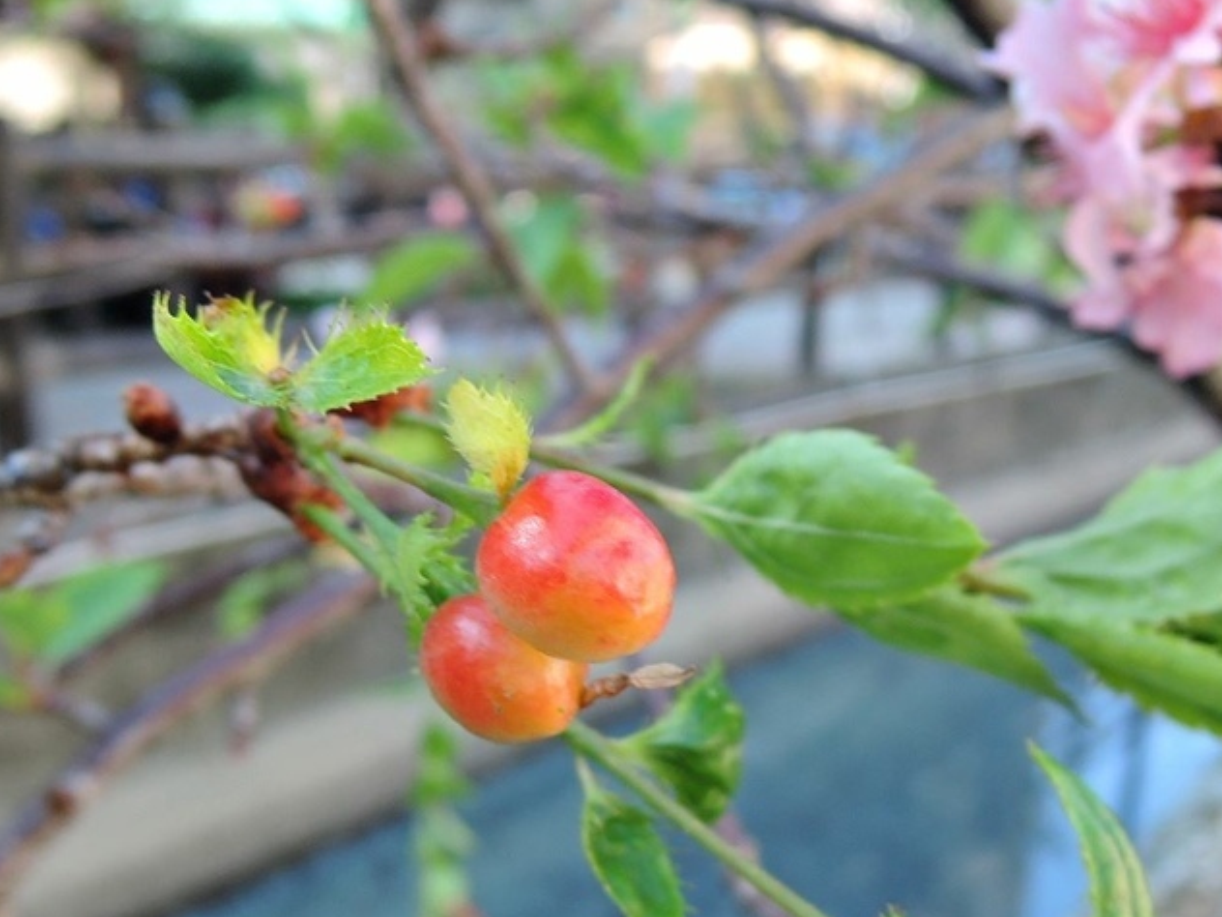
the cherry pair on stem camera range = 125 mm.
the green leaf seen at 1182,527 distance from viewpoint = 169 mm.
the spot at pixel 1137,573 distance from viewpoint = 169 mm.
